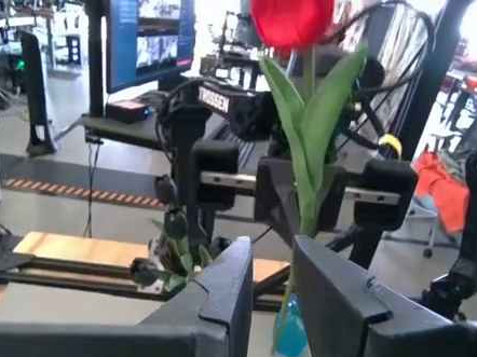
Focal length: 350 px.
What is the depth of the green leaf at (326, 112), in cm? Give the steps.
True span ≈ 1.6 cm
Endpoints: (307, 106), (339, 117)
Apparent span = √((339 - 307)² + (117 - 106)²) = 34 px
Depth = focal length · true span / apparent span = 350 · 1.6 / 34 = 16.5 cm
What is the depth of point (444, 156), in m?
2.597
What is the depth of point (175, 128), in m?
0.608
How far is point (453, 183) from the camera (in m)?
2.404
